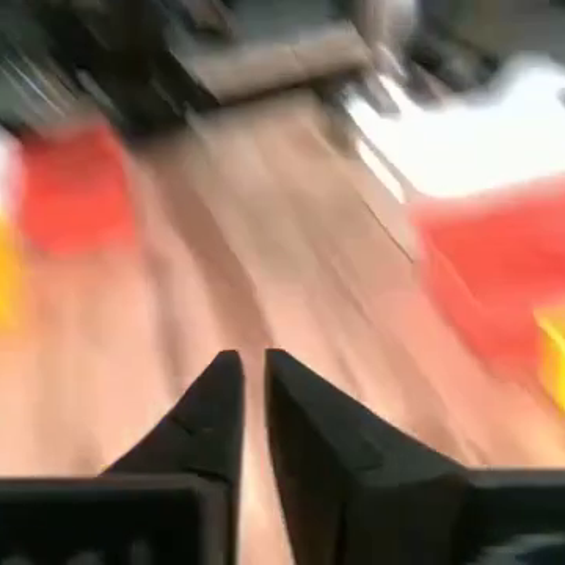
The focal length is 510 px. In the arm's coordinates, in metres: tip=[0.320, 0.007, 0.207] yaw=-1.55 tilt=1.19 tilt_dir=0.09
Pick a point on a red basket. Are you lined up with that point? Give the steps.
Red basket: at (74, 203)
Where the gripper would land, going straight down: below the image
Error right in the image ≈ -0.175 m
Error up in the image ≈ 0.354 m
Image right, in the arm's axes = (cos(yaw), sin(yaw)) = (cos(-1.55), sin(-1.55)) = (0.021, -1.000)
Image up, in the arm's axes = (-sin(yaw), cos(yaw)) = (1.000, 0.021)
Move = error right × image right + error up × image up = -0.175 × (0.021, -1.000) + 0.354 × (1.000, 0.021) = (0.350, 0.182) m
Goal = tip + move = (0.320, 0.007) + (0.350, 0.182) = (0.670, 0.189) m
Distance to move = √(0.350² + 0.182²) = 0.394 m
Lined up (within 0.02 m)? 0.394 ≥ 0.02, so no
